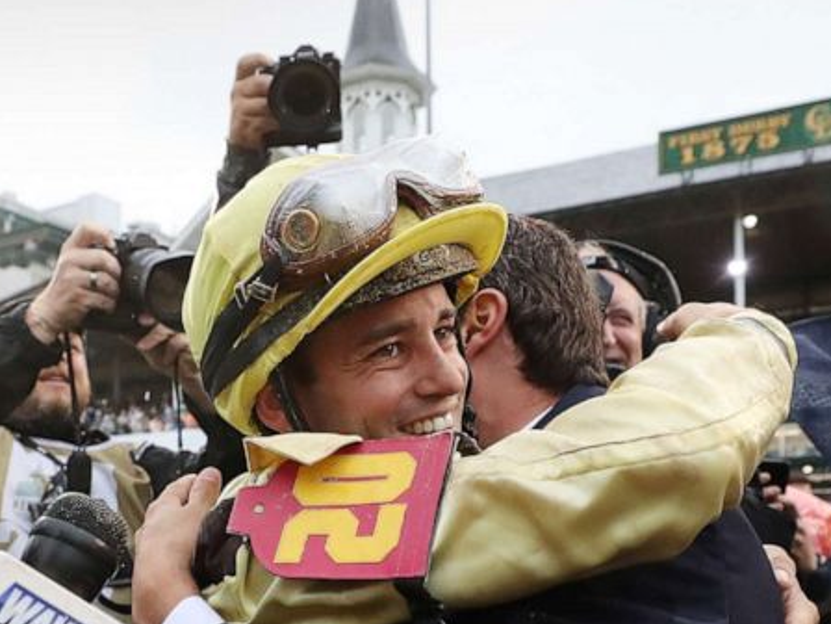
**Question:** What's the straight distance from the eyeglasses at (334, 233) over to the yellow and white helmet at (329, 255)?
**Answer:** 15 millimetres

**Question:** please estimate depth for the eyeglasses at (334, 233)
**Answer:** 860 millimetres

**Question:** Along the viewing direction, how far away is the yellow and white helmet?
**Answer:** 864 millimetres

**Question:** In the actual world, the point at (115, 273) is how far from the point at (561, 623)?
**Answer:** 889 millimetres

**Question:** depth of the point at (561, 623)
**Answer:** 755 millimetres

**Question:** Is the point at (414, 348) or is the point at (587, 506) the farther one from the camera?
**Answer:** The point at (414, 348)

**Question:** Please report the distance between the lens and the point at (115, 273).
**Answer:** 1499 millimetres

